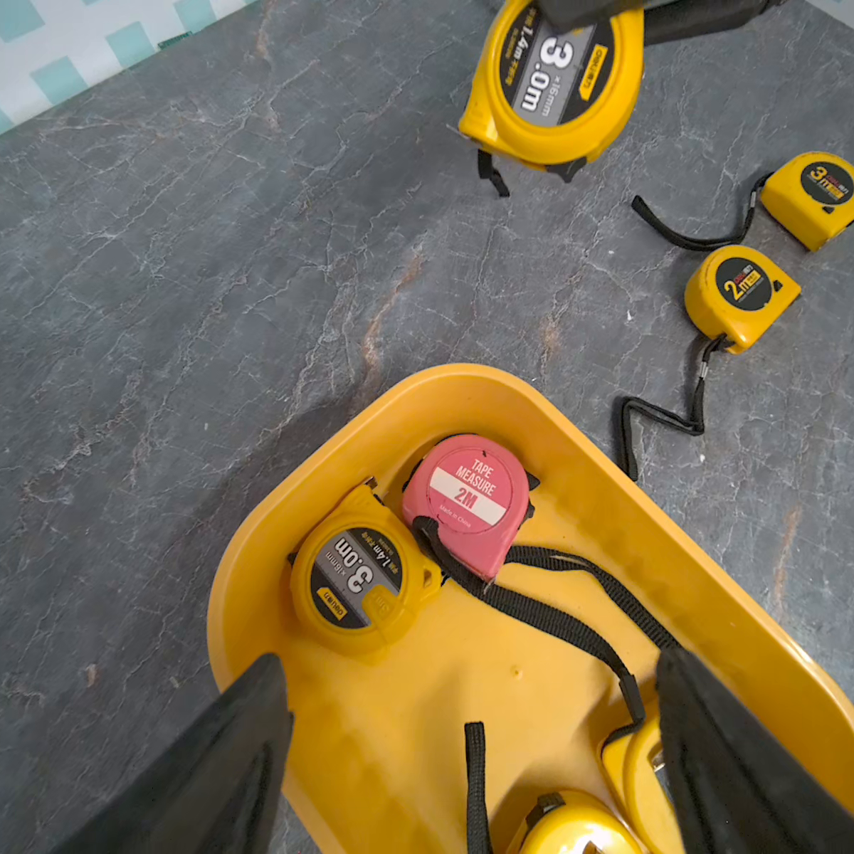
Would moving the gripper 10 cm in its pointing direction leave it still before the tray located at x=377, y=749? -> No.
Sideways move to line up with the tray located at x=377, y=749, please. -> 4.0 cm to the left.
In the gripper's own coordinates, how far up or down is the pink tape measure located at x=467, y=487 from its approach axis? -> 4.8 cm down.
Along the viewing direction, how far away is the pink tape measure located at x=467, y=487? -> About 23.4 cm.
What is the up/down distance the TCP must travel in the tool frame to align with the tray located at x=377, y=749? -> 13.2 cm down.
